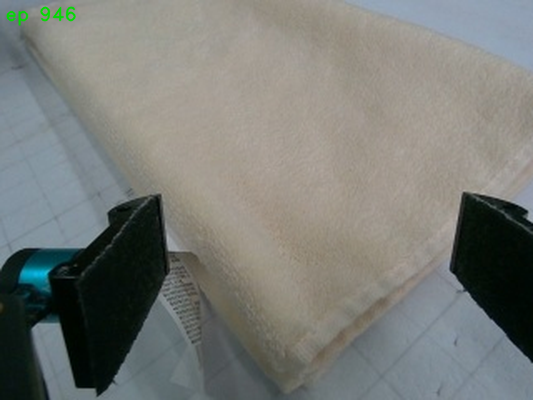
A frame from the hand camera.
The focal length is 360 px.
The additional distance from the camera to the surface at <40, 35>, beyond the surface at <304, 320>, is 15.3 centimeters.
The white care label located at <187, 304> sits 14.0 centimeters from the camera.
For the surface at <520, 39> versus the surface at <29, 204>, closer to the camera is the surface at <29, 204>.
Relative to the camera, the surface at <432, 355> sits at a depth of 13.0 centimeters.
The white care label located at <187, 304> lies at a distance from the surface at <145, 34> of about 19.8 centimeters.
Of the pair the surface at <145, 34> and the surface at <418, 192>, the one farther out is the surface at <145, 34>.
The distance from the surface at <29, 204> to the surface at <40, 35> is 14.6 centimeters.
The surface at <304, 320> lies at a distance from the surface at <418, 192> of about 7.3 centimeters.
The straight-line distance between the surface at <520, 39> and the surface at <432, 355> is 24.0 centimeters.
